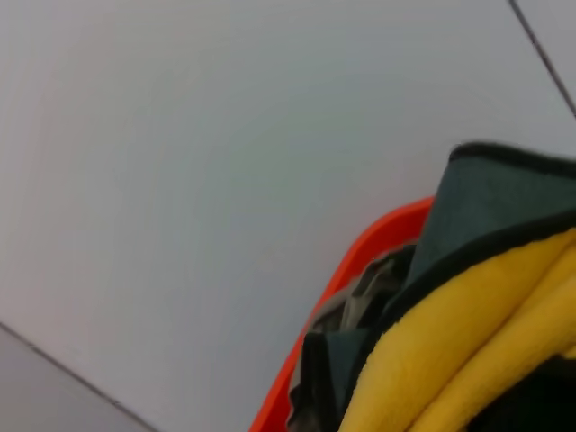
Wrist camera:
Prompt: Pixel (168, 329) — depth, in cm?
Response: 41.8

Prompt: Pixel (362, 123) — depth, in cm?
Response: 38.6

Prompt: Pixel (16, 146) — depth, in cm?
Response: 37.4

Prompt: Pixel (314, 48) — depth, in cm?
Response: 36.8

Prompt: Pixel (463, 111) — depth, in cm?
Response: 39.2

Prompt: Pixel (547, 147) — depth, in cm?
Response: 40.8

